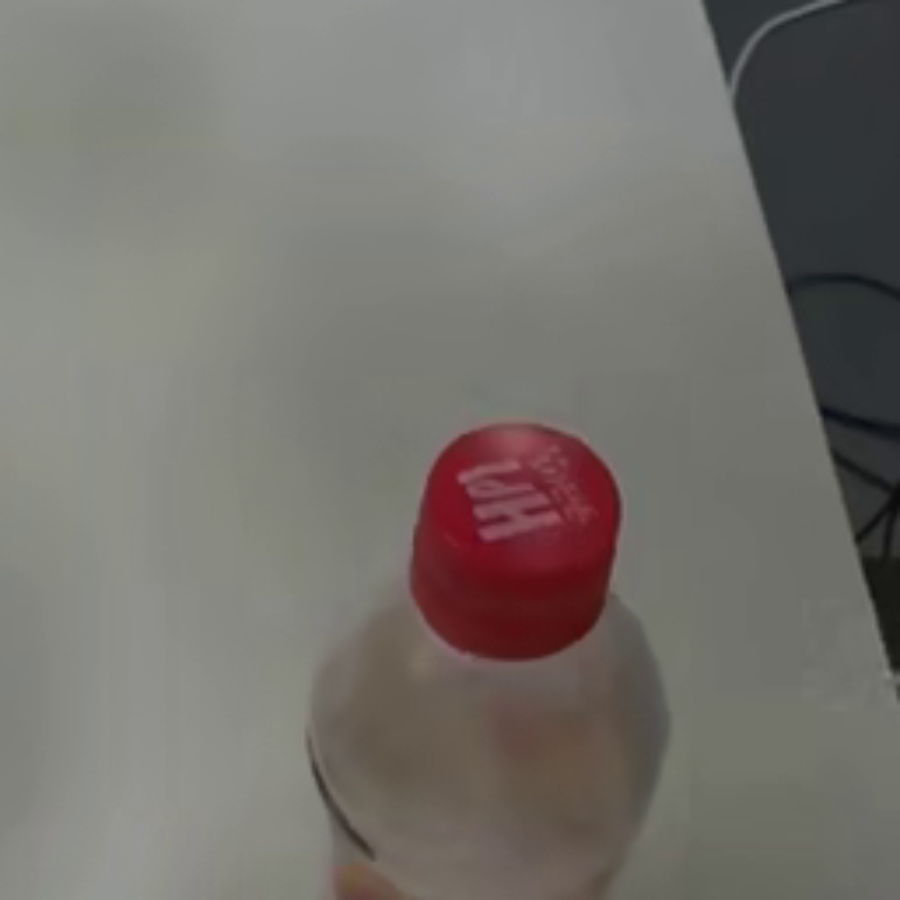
Is the width of the red cap above 5 cm? Answer in JSON.
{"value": false}
